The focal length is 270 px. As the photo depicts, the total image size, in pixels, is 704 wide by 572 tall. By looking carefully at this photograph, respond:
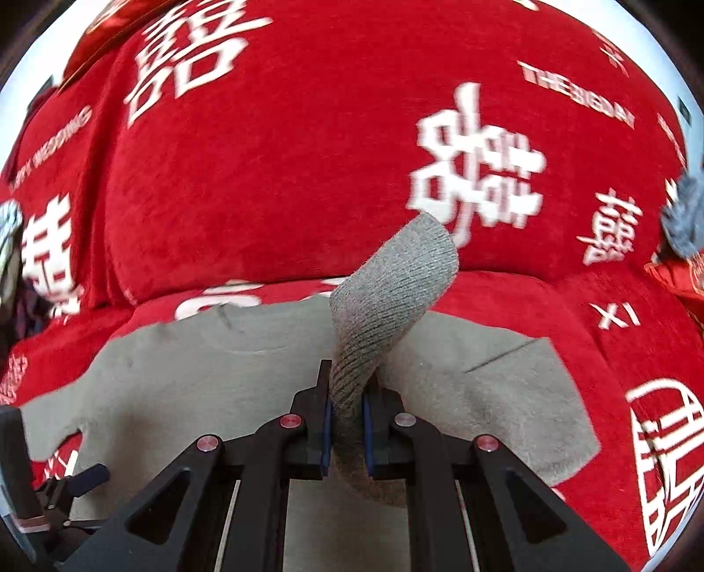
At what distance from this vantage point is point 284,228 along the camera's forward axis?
0.304 m

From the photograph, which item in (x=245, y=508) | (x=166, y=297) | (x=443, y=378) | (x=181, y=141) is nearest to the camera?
(x=245, y=508)

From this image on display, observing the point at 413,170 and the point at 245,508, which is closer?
the point at 245,508

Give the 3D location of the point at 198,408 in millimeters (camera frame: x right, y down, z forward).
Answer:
(-137, 100, 212)

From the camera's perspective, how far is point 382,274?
9.2cm

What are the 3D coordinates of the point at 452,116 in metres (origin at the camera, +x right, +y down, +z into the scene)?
(0.123, -0.209, 0.237)

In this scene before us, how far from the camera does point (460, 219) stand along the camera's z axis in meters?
0.292

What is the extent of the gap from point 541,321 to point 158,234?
1.704 feet

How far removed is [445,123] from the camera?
0.792 ft

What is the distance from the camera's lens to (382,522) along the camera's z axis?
133 millimetres

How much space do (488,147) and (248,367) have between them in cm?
36.3

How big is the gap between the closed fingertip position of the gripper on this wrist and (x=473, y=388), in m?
0.137

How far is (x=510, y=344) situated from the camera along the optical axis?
0.743ft

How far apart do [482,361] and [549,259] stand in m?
0.257

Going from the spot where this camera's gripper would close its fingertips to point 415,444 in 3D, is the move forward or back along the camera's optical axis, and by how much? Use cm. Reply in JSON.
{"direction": "back", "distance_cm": 6.3}

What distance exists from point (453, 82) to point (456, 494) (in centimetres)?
35.9

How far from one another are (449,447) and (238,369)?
22.7 cm

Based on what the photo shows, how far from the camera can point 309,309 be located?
0.310 metres

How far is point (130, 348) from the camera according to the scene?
0.892ft

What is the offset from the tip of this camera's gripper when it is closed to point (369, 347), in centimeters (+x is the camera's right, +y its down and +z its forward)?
(0.7, -2.1, -3.8)

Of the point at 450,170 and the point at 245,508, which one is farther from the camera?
the point at 450,170

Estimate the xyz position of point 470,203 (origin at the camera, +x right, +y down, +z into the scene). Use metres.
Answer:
(0.148, -0.114, 0.280)

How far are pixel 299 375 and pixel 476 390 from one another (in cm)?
15.8

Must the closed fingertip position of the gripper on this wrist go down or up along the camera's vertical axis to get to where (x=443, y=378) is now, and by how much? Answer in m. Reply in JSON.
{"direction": "down", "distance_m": 0.031}

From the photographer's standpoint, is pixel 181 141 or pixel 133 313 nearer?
pixel 181 141

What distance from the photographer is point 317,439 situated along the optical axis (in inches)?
2.87

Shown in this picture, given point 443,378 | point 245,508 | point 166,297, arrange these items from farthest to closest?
point 166,297
point 443,378
point 245,508
